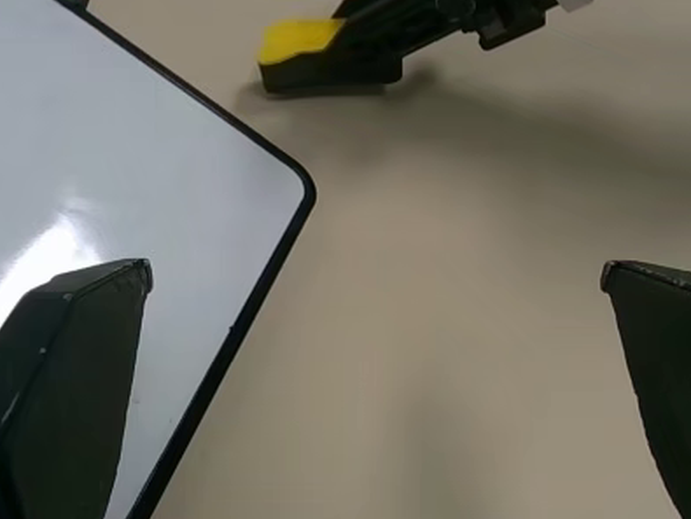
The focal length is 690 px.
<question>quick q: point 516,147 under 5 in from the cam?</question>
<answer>nope</answer>
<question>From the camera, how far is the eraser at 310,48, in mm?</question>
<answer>314 mm</answer>
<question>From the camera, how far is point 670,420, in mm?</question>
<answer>86 mm</answer>
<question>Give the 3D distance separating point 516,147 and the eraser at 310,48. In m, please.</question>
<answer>0.105 m</answer>
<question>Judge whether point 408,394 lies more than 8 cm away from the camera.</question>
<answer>yep</answer>
